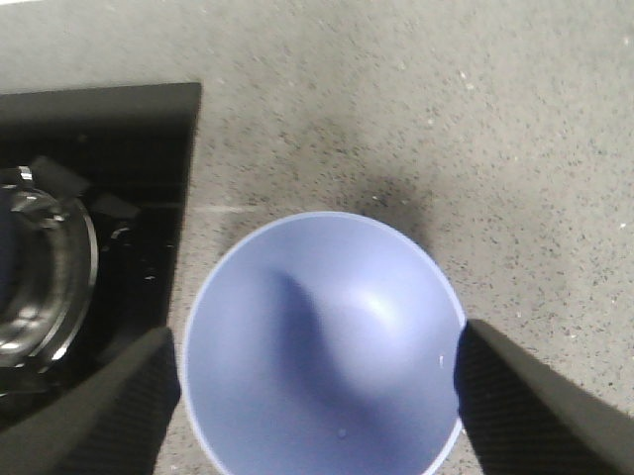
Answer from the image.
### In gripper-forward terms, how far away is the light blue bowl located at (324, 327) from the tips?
Around 175 millimeters

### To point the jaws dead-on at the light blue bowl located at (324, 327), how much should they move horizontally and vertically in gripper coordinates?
Right: 4 millimeters; down: 102 millimeters

